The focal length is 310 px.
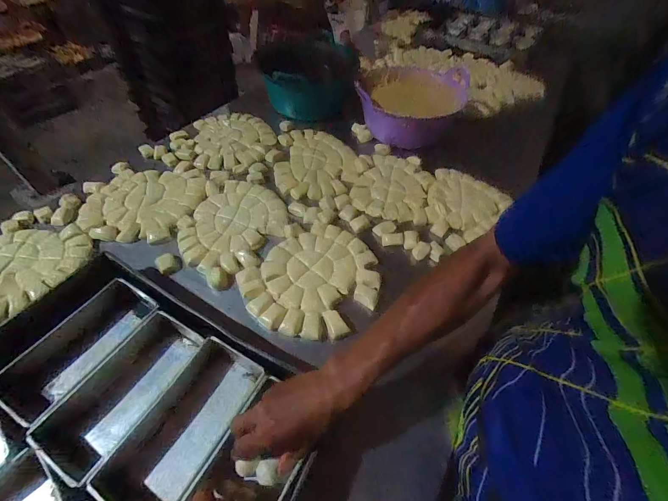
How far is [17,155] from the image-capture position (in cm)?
120.9

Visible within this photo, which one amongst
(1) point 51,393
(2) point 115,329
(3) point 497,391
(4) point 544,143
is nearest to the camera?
(3) point 497,391

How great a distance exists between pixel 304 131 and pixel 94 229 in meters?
0.54

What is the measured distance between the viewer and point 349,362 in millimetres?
361

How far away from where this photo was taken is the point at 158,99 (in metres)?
1.62

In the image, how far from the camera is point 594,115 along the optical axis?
1.05m

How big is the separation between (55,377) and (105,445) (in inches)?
5.08

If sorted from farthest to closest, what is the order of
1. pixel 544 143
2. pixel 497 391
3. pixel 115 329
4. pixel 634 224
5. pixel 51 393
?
pixel 544 143, pixel 115 329, pixel 51 393, pixel 497 391, pixel 634 224

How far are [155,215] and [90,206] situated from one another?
0.13m

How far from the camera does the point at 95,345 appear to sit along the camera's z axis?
47.7cm

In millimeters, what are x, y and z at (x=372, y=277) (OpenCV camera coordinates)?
(71, 49, 571)

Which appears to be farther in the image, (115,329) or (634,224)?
(115,329)

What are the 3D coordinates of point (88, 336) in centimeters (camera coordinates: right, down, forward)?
(-37.7, 13.2, 48.1)

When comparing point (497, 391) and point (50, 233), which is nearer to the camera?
point (497, 391)

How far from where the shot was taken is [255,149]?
2.557 ft

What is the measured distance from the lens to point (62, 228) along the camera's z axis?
603mm

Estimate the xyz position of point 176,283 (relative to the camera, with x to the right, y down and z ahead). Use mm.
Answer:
(-280, 58, 557)

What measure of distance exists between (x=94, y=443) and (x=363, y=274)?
44.8cm

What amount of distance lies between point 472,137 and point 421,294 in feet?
2.62

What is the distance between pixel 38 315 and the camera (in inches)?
17.50

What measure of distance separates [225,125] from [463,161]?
2.409ft

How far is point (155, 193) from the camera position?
66.9 centimetres
